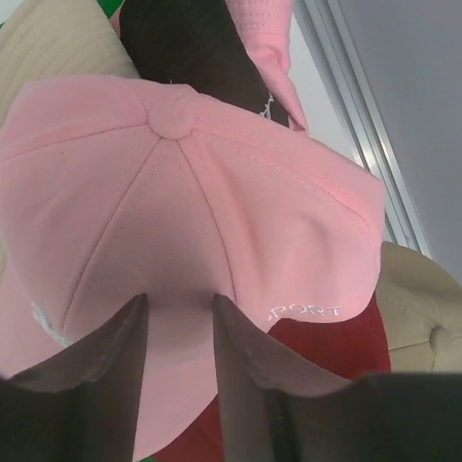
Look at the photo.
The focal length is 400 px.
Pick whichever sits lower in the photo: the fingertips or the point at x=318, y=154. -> The fingertips are lower in the photo.
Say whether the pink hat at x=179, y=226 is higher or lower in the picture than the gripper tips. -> The pink hat at x=179, y=226 is higher in the picture.
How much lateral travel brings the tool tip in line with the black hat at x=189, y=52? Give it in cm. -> Probably 0.7 cm to the right.
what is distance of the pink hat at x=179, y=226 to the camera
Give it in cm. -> Depth: 15.1 cm.
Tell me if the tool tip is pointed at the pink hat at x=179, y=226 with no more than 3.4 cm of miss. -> yes
